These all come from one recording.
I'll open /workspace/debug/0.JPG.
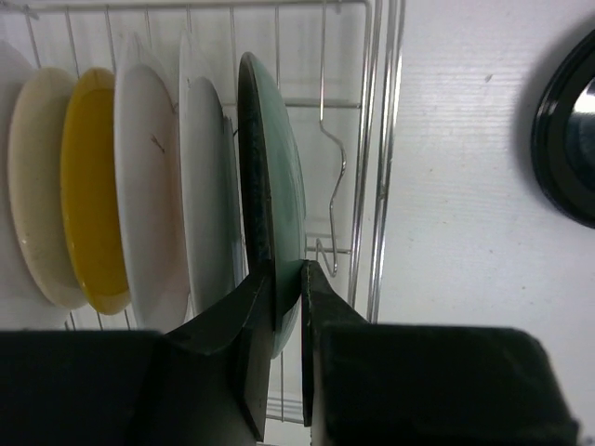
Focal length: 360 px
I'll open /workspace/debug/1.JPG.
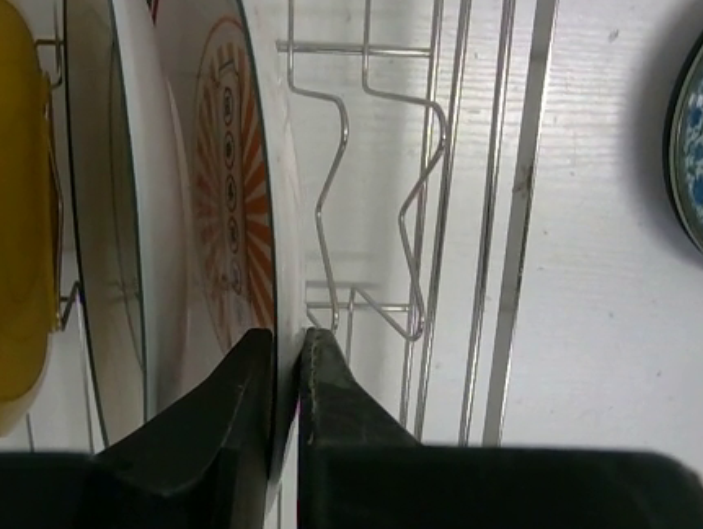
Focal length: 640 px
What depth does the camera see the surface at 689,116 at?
10.9 inches
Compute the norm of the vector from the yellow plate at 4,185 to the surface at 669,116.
10.1 inches
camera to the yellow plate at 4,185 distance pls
5.9 inches
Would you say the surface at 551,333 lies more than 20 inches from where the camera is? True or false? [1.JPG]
False
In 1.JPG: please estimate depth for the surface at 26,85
6.4 inches
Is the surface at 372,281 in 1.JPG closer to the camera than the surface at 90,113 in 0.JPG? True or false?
False
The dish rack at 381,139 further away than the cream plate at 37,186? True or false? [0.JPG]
True
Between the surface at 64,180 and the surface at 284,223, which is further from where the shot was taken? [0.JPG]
The surface at 64,180
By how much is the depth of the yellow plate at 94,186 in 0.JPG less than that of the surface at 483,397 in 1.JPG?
6.2 inches
